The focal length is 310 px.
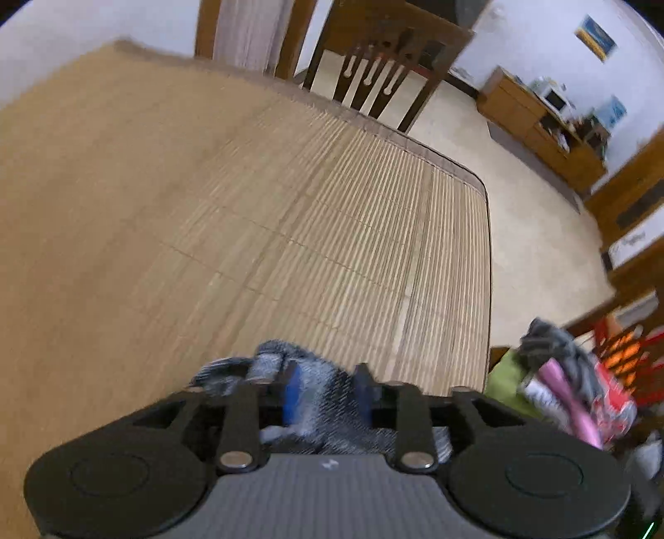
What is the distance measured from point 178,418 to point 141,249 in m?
0.21

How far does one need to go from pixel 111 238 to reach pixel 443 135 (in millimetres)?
2490

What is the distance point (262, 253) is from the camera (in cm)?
26.8

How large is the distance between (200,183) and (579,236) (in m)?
3.23

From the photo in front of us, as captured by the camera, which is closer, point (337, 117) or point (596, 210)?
point (337, 117)

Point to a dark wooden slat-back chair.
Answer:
[373,78]

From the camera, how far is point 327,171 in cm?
34.2

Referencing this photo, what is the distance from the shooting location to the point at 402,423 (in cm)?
7.5

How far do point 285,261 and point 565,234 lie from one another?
284.0 centimetres

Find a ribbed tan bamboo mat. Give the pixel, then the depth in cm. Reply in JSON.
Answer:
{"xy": [290, 216], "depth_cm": 29.6}

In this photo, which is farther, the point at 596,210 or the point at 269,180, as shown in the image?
the point at 596,210

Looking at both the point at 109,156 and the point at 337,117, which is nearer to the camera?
the point at 109,156

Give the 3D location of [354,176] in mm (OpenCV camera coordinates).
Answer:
(26, -135, 354)

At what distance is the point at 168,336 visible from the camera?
21.0cm

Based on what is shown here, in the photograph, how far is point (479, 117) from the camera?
2699 mm

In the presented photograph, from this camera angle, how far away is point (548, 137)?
259.7 centimetres

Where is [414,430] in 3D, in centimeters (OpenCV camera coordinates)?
(2.0, 3.5, 7.1)

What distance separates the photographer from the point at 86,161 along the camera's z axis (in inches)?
9.47

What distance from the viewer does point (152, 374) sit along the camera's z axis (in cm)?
19.4
